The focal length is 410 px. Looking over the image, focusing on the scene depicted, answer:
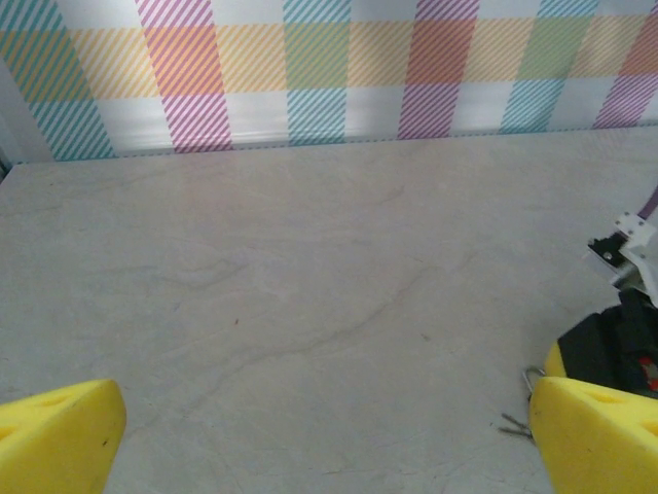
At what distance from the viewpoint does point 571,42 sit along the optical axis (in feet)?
1.933

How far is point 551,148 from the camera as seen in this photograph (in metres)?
0.626

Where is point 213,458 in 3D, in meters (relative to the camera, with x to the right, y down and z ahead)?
(-0.082, 0.157, 0.300)

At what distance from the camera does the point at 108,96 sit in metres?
0.544

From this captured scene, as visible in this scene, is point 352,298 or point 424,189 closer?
point 352,298

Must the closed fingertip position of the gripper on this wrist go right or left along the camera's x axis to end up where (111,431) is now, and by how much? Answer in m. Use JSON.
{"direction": "left", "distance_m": 0.048}

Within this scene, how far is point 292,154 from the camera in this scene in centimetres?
59.9

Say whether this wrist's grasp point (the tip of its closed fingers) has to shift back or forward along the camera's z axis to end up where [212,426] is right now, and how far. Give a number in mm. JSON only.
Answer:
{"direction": "forward", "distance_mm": 224}

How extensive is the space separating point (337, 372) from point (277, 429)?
0.070m

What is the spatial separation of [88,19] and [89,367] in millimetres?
410

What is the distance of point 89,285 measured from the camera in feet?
1.362

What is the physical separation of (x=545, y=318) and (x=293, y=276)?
25.6 cm

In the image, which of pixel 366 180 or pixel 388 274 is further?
pixel 366 180

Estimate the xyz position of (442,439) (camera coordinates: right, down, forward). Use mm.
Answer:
(93, 149, 313)

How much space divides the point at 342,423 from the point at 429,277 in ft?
0.604

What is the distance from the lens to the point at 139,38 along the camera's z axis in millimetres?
503

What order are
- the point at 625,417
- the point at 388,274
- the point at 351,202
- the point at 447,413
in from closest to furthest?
the point at 625,417, the point at 447,413, the point at 388,274, the point at 351,202

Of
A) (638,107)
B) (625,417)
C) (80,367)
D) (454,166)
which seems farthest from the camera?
(638,107)

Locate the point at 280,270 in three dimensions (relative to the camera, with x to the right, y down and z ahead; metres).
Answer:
(-0.046, 0.023, 0.437)

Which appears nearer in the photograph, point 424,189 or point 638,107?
point 424,189

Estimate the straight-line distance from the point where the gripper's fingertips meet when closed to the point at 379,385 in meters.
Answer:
0.269

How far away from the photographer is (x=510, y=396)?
33.9cm

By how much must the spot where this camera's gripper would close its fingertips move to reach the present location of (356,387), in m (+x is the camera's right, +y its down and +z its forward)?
(0.027, 0.083, 0.250)

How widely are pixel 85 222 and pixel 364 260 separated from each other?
33.8 cm

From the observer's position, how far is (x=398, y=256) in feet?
1.489

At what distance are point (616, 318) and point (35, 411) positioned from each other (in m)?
0.334

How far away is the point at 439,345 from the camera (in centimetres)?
37.3
